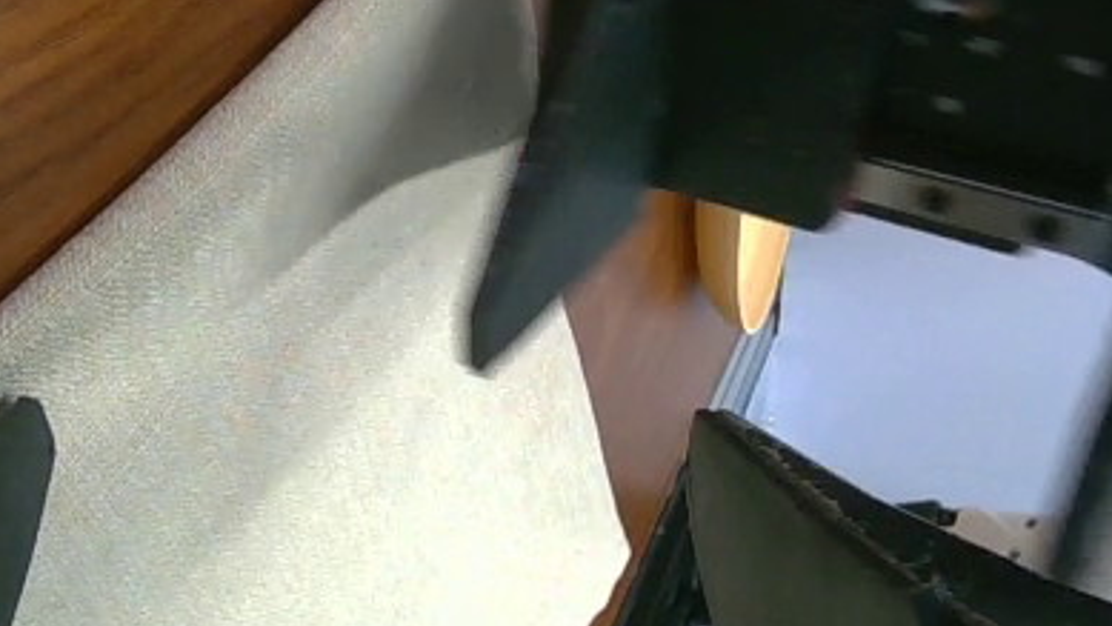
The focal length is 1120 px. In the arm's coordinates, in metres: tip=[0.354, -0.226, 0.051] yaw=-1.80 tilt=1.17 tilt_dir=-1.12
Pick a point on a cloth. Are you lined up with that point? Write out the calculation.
Cloth: at (330, 544)
Where the gripper would land if lowered straight down: (118, 378)
Offset right in the picture ≈ 0.061 m
Offset up in the picture ≈ -0.057 m
Picture right, in the arm's axes = (cos(yaw), sin(yaw)) = (cos(-1.80), sin(-1.80)) = (-0.227, -0.974)
Picture up, in the arm's axes = (-sin(yaw), cos(yaw)) = (0.974, -0.227)
Move = offset right × picture right + offset up × picture up = 0.061 × (-0.227, -0.974) + (-0.057) × (0.974, -0.227) = (-0.069, -0.046) m
Target = tip + move = (0.354, -0.226) + (-0.069, -0.046) = (0.285, -0.272) m
Distance to move = √((-0.069)² + (-0.046)²) = 0.083 m
Lined up (within 0.02 m)? 0.083 ≥ 0.02, so no
